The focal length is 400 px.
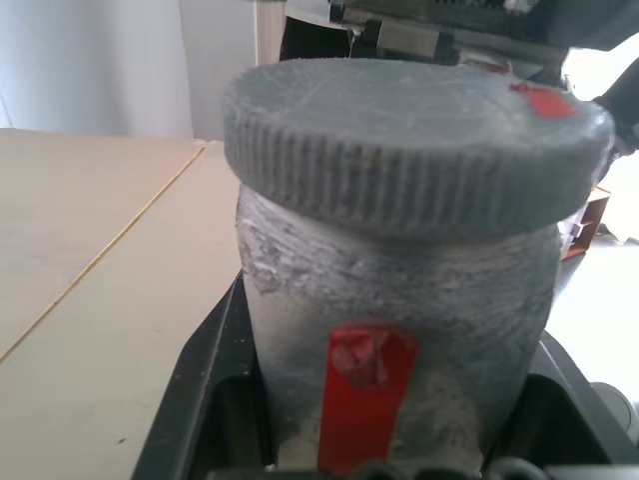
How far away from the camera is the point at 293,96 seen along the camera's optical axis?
61 mm

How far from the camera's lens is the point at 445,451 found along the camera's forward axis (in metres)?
0.061

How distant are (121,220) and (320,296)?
0.441 metres

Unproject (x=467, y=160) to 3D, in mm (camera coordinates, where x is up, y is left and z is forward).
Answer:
(10, -18, 49)

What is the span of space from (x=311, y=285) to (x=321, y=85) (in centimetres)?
3.4

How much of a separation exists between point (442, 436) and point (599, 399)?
0.082ft

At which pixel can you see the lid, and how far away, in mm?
(415, 141), 49 mm

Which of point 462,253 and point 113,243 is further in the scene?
point 113,243

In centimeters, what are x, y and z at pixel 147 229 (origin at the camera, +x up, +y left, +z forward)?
(1.3, 18.6, 42.3)

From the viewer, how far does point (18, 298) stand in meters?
0.321

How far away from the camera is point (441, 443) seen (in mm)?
61

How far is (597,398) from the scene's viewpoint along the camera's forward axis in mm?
60

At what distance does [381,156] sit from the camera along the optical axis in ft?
0.163

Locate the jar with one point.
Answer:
[398, 300]

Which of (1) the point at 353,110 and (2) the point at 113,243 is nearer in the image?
(1) the point at 353,110

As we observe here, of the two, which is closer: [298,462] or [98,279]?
[298,462]

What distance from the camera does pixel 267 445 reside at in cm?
6.6

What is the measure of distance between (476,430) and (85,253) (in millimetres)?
406

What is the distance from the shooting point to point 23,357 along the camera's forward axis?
27.0cm
